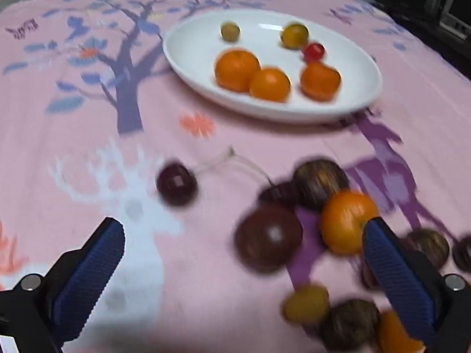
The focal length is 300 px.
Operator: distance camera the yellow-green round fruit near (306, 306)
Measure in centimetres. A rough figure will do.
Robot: About 13 cm
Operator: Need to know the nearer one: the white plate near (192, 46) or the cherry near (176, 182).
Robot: The cherry
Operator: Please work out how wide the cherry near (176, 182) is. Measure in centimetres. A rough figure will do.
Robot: About 3 cm
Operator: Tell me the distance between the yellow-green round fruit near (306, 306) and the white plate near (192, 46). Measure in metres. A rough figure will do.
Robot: About 0.30 m
